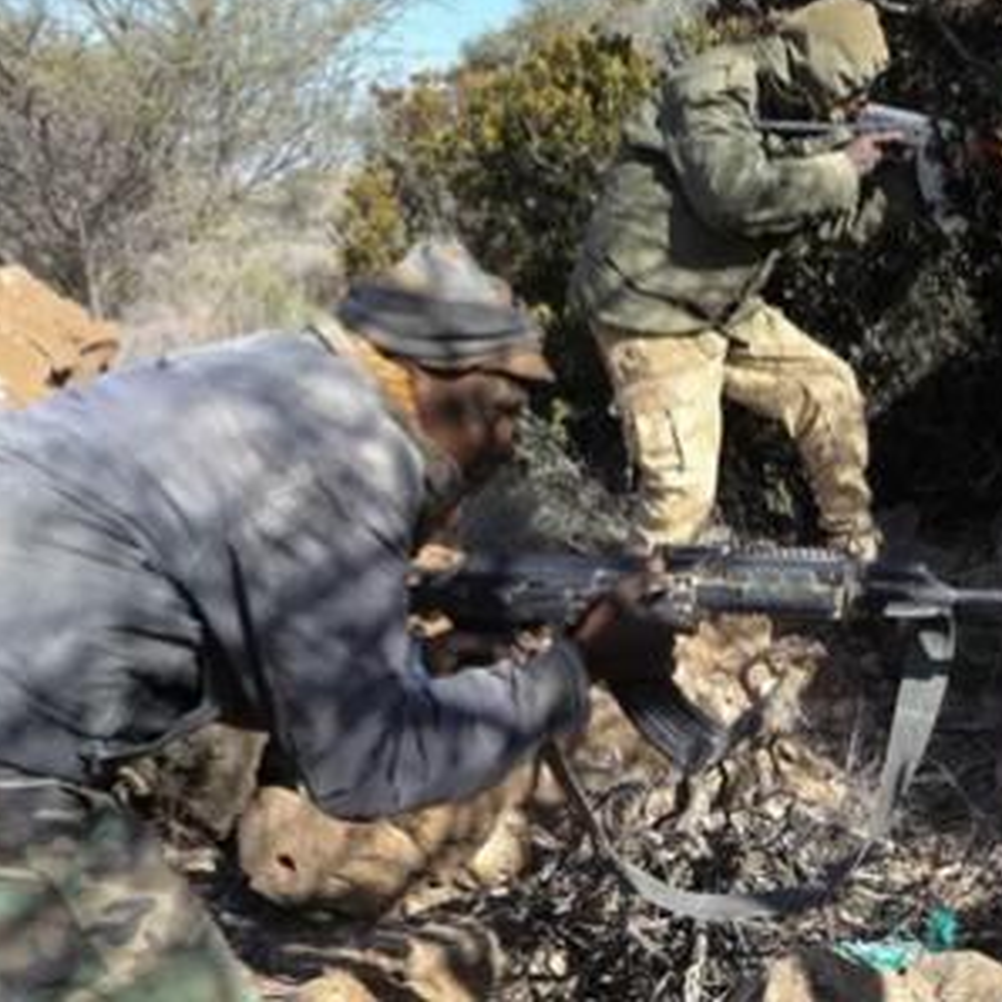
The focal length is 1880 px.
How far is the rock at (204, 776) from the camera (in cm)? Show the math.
Opposite edges: (125, 780), (258, 780)
Actual size ≈ 32.2 cm
Size in the image = 258 - 125 = 133 px
Distance = focal length * actual size / size in the image = 1880 * 32.2 / 133 = 455.2 cm
